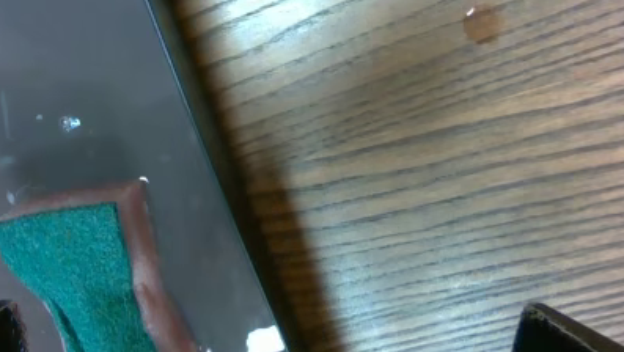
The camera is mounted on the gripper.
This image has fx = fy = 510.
- The point at (363, 68) closer than 100 millimeters to the lens?
= No
- If you measured straight from the point at (186, 227) to the point at (550, 132) with a ruler, what would you get, in millimetres? Just the number.
= 144
- If I'm looking through this camera, how far away is the point at (137, 178), in millimetres? Just the number.
= 205
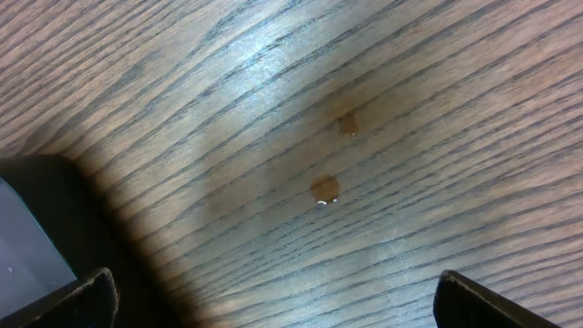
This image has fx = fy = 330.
- The point at (556, 258) closer than 120 millimeters to the lens?
= No
- If you measured straight from the point at (111, 115) to the point at (556, 258) with a ruler, what would you get, in millimetres? Just the number.
= 214
- If I'm looking through this camera, how far away is the point at (282, 137), in millimetres? Just the number.
= 149
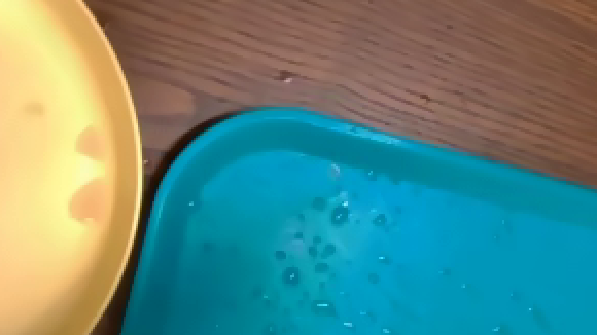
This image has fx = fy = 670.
- The point at (192, 231) closer than 110 millimeters to the lens?
= No
- If you measured straight from the point at (577, 72) to the point at (338, 136) with a ruler, what would you get, in millimetres? Just the number.
= 131
- If I'm looking through this camera, how far away is the point at (338, 136), in millimetres? Just the number.
= 270
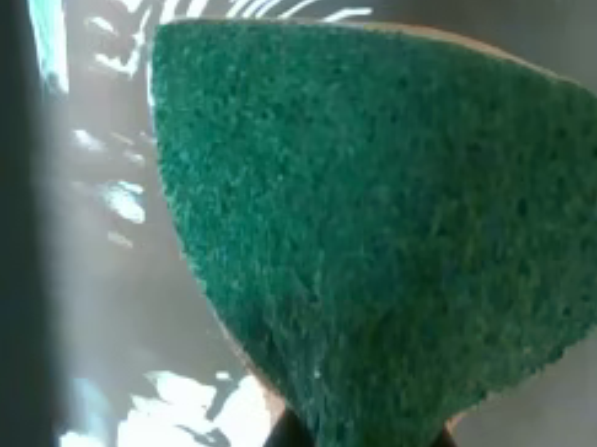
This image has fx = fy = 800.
- The point at (529, 315) closer than 51 millimeters to the lens?
= No
- If you measured straight from the point at (522, 205) to the point at (529, 303) with a ruler, what would you get, in millimetres? Just the number.
= 10
- If I'm looking through this camera, how far away is the point at (278, 232), in millimetres? Just the number.
= 81
